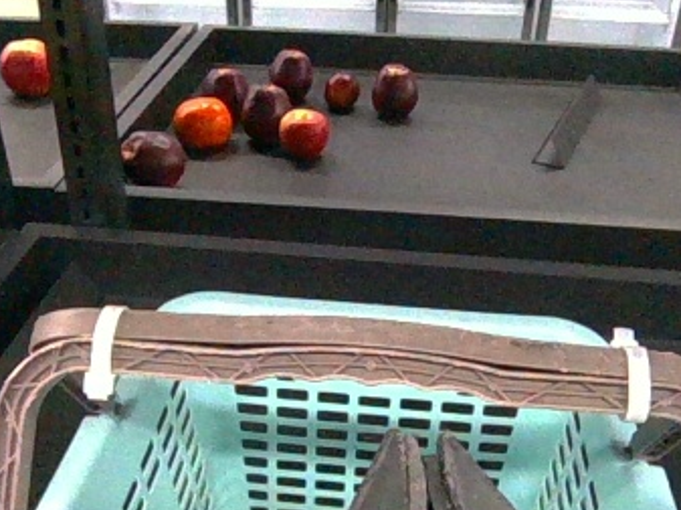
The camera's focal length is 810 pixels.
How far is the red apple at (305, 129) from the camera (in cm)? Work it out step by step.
Actual span ≈ 7.8 cm
Edge pixels: (305, 108), (305, 160)
Span in pixels = 160 - 108 = 52 px
Depth = focal length * actual span / span in pixels = 810 * 7.8 / 52 = 121.5 cm
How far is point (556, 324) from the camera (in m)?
0.509
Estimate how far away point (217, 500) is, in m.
0.582
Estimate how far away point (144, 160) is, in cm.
106.6
